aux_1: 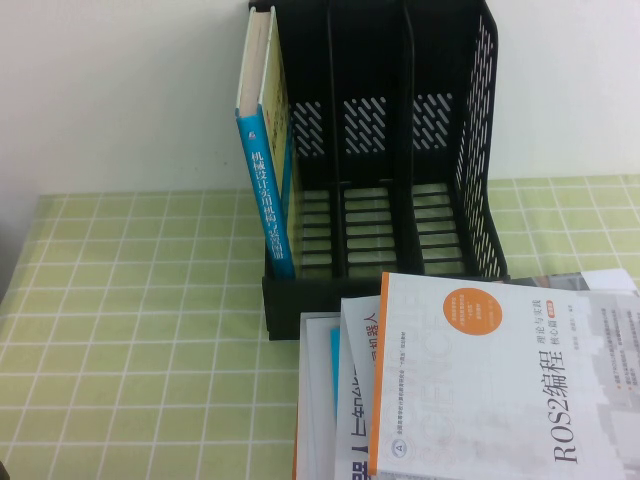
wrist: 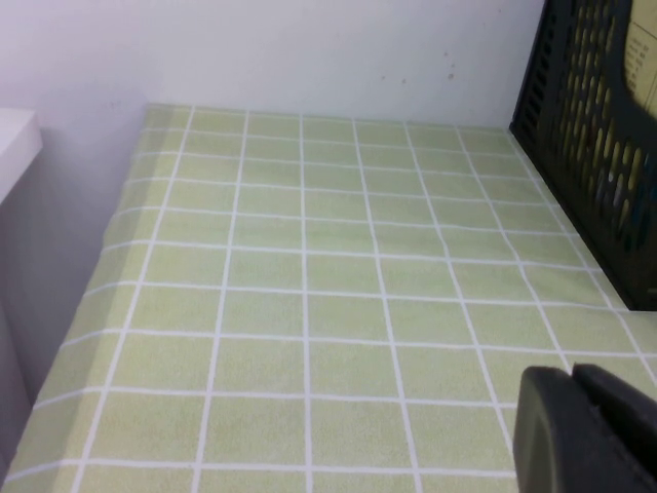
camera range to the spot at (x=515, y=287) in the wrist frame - 0.415 m
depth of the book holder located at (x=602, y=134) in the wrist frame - 0.454 m
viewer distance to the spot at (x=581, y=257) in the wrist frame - 0.453 m
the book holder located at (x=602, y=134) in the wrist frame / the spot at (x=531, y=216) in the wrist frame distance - 0.079 m
